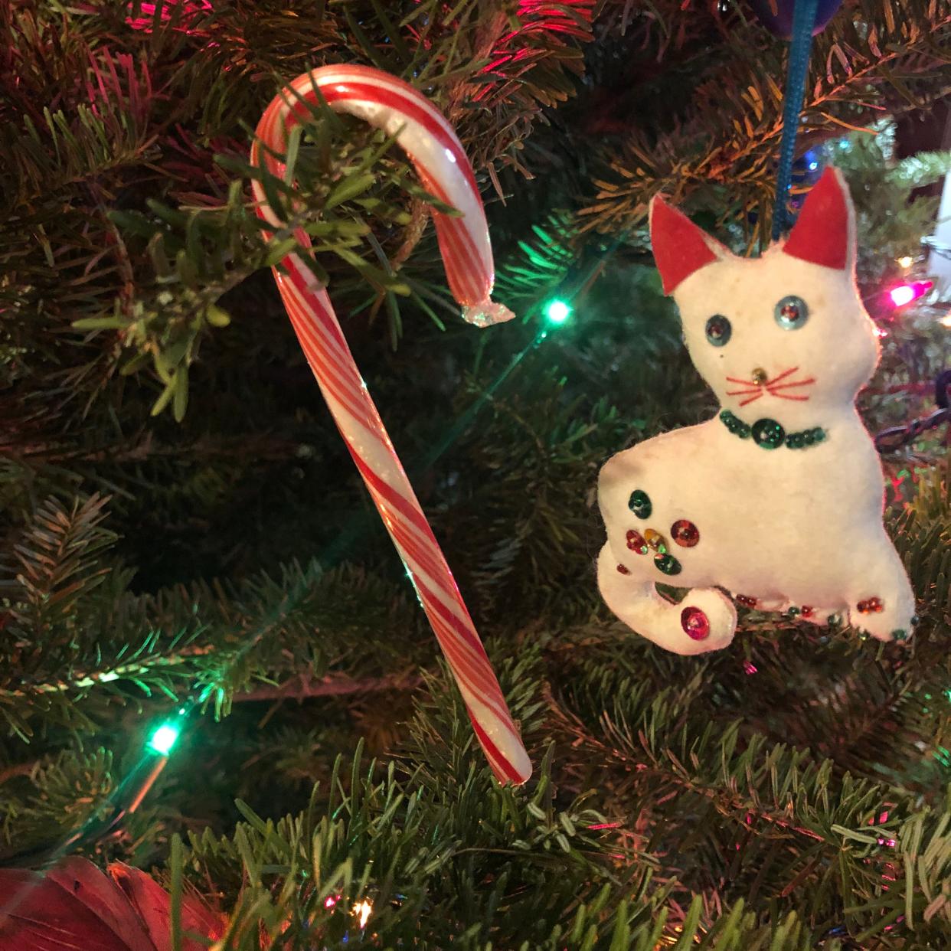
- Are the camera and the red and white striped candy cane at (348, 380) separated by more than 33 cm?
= no
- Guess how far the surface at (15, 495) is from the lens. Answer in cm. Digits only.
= 26.0
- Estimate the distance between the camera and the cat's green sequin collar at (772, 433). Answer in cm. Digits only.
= 21.0
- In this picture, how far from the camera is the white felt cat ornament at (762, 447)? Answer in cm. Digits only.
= 21.2
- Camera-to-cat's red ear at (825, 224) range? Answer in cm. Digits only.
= 19.3
